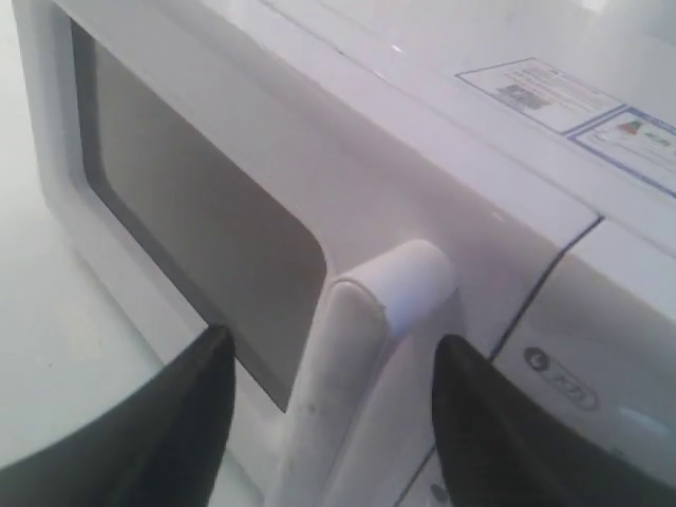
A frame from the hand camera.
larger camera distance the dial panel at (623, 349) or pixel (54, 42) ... pixel (54, 42)
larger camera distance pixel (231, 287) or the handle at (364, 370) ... pixel (231, 287)
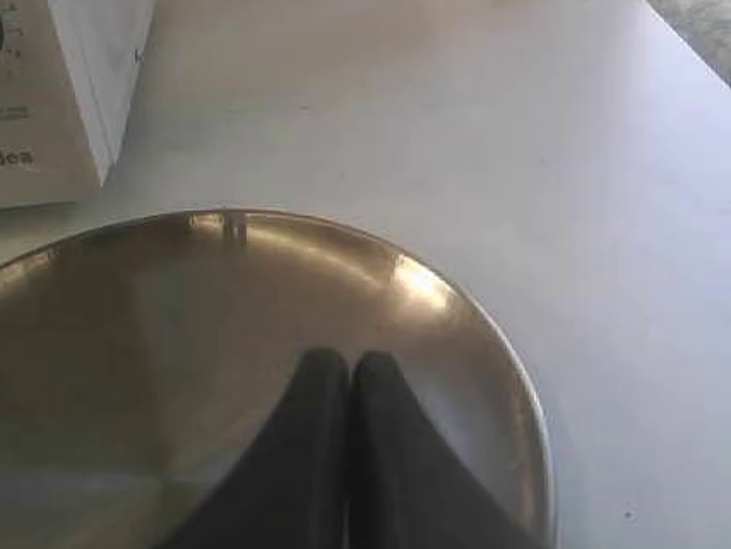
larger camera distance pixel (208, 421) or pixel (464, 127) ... pixel (464, 127)
